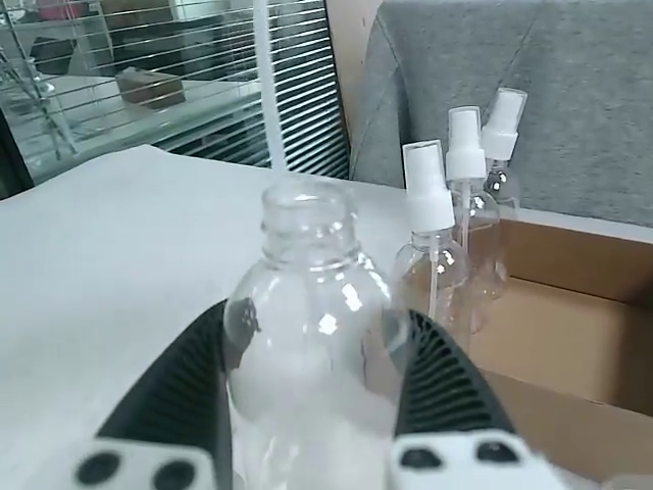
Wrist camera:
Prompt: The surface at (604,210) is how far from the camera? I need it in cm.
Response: Approx. 41.5 centimeters

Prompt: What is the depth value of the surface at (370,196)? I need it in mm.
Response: Approx. 527 millimeters

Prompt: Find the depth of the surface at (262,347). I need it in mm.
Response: Approx. 101 millimeters

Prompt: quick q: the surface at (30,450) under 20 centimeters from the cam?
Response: No

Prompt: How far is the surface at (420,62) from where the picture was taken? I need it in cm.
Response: Approx. 44.3 centimeters

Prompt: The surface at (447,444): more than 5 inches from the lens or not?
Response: No

